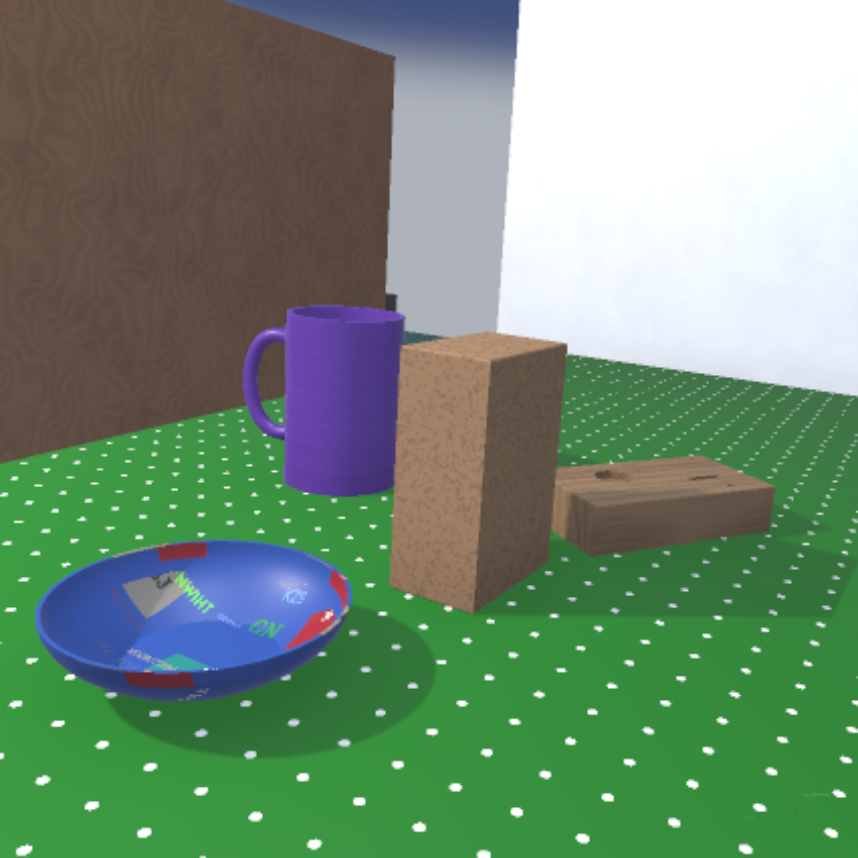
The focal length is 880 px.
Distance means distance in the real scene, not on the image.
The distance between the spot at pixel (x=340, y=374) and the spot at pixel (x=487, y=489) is 18cm.
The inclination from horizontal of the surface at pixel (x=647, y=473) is 0°.
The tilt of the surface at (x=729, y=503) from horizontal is 89°.
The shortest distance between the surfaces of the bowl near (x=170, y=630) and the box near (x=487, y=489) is 5cm.
